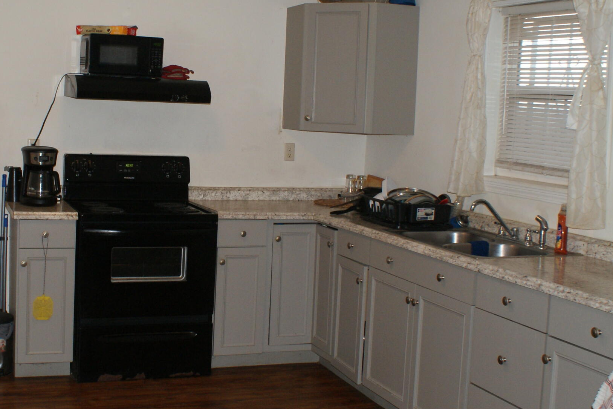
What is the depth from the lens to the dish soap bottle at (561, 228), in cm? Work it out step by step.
Opposite edges: (562, 203), (560, 254)
True span across the view ≈ 22.2 cm
Span in pixels = √((562 − 560)² + (254 − 203)²) = 51 px
Focal length ≈ 850 px
Depth = focal length × true span / span in pixels = 850 × 22.2 / 51 = 370.0 cm
